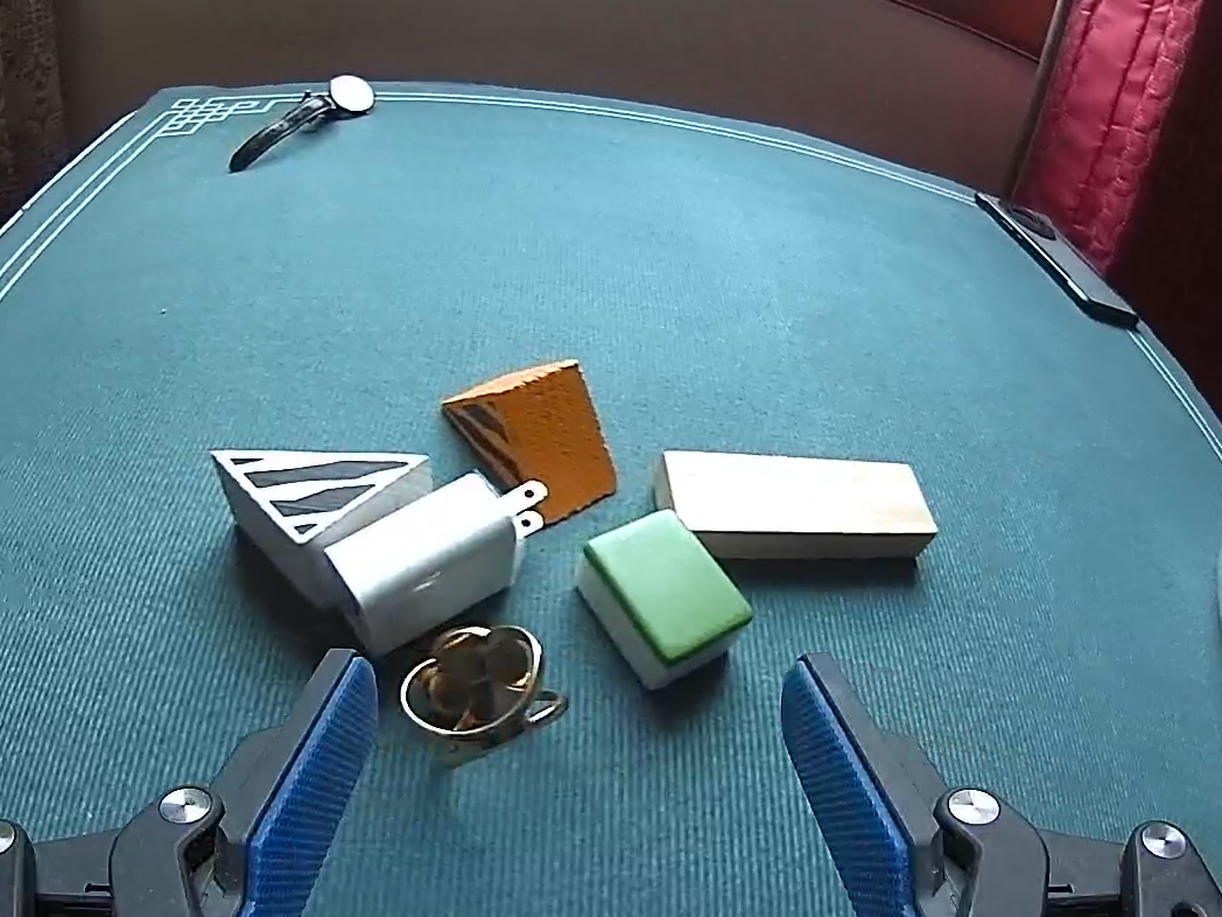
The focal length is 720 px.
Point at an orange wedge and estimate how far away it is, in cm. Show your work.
Position in the image: (541, 434)
Edges: (506, 374), (559, 521)
Size in the image = sqrt((559 - 506)^2 + (521 - 374)^2) = 156 px
True size: about 4.5 cm
Distance from the camera = focal length * true size / size in the image = 720 * 4.5 / 156 = 20.8 cm
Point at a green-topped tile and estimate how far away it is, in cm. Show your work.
Position in the image: (664, 593)
Edges: (613, 530), (708, 662)
Size in the image = sqrt((708 - 613)^2 + (662 - 530)^2) = 163 px
True size: about 4.1 cm
Distance from the camera = focal length * true size / size in the image = 720 * 4.1 / 163 = 18.1 cm
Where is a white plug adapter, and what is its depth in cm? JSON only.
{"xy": [426, 562], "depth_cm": 15.9}
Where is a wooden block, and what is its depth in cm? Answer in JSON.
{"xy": [792, 502], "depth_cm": 20.9}
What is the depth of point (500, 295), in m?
0.283
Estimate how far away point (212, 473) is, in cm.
20.3
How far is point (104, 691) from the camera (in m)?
0.150
